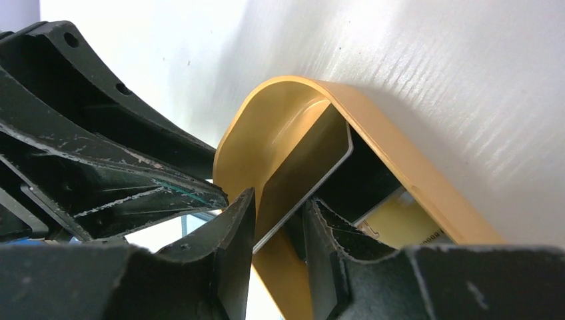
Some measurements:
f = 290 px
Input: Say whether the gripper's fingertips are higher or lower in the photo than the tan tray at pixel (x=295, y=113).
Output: lower
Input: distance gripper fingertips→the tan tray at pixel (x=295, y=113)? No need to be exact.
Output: 2 in
